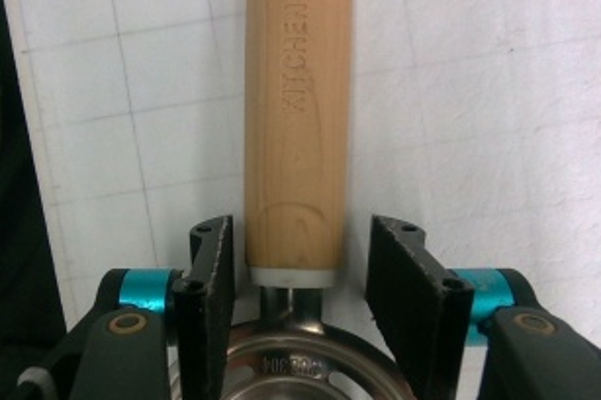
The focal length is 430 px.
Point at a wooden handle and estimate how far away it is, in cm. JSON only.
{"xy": [296, 28], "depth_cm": 8.3}
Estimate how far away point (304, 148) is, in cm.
8.5
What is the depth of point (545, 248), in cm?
11.0
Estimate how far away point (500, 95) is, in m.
0.11
